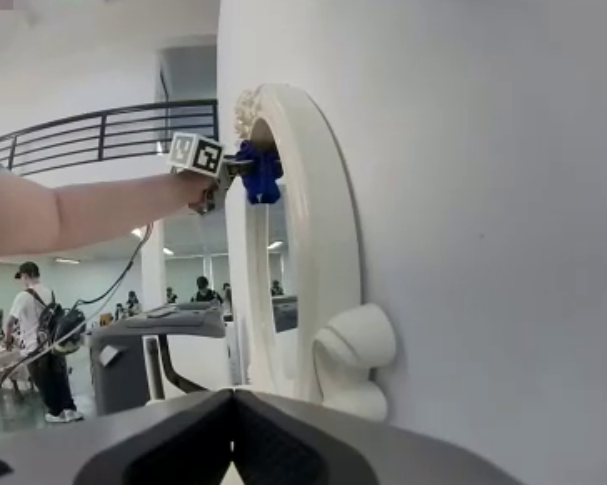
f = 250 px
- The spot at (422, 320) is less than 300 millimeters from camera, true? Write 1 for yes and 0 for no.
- 1
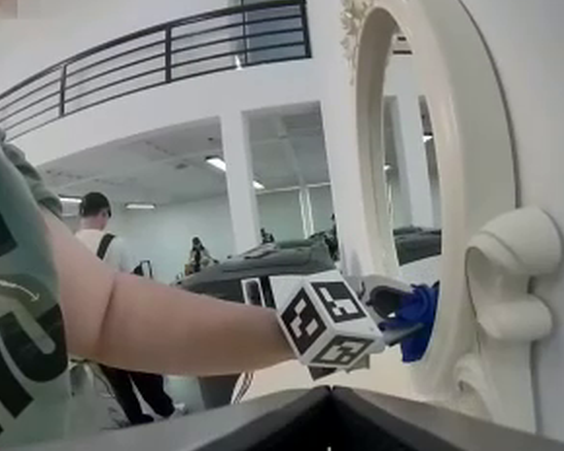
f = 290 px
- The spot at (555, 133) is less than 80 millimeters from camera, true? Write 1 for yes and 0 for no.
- 0
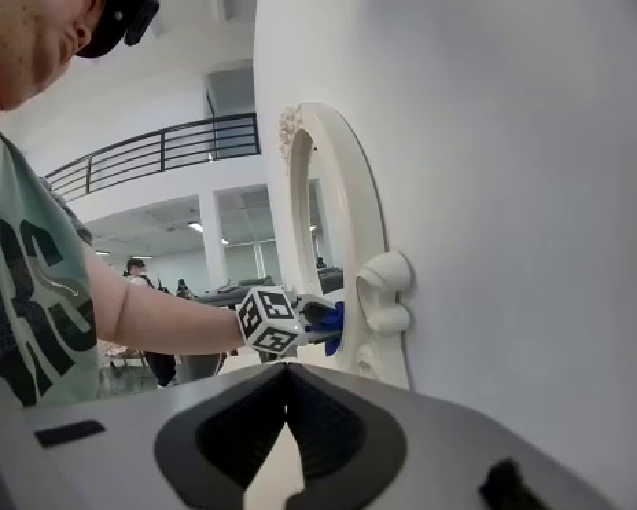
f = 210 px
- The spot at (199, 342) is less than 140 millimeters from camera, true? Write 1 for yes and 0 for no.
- 0
